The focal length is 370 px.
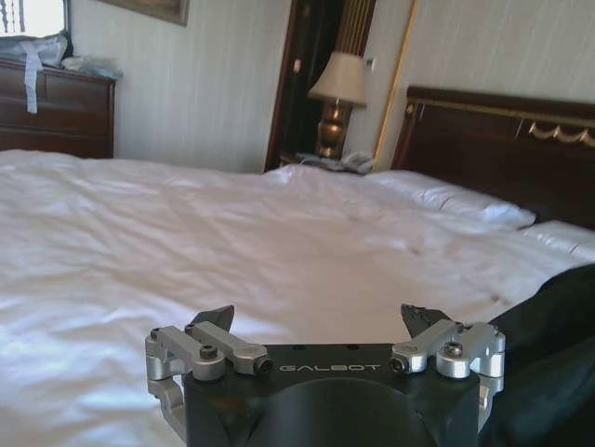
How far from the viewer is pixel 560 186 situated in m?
1.702

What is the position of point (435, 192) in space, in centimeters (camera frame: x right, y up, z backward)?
(68.6, 18.2, -185.5)

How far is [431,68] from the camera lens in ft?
7.470

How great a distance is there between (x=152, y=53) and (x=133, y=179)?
89.93 inches

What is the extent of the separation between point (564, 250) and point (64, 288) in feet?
4.400

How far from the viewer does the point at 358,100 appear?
8.306 feet

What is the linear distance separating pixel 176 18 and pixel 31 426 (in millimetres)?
3364

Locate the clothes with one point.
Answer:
(548, 353)

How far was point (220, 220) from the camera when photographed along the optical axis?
40.70 inches

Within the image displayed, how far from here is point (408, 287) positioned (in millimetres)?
846

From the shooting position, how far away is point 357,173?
7.819 ft

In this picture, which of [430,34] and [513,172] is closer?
[513,172]

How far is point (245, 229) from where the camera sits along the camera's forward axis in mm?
999

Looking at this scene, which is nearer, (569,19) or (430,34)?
(569,19)

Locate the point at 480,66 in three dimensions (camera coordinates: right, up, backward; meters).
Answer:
(1.002, 0.899, -2.027)

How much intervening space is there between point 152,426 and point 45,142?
2.693 metres

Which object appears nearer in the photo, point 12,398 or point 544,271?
point 12,398

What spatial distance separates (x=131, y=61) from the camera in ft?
9.700
